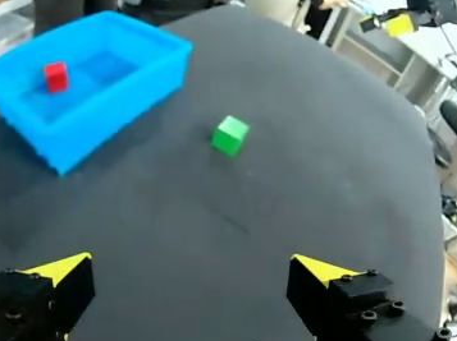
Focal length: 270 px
[INFO] required jaw opening for the green cube near (232,133) (cm): 3.5
[INFO] point-to-point distance the red cube near (55,70)–the blue plastic box near (126,64) (cm): 11.9
[INFO] nearer of the blue plastic box and the red cube near (55,70): red cube
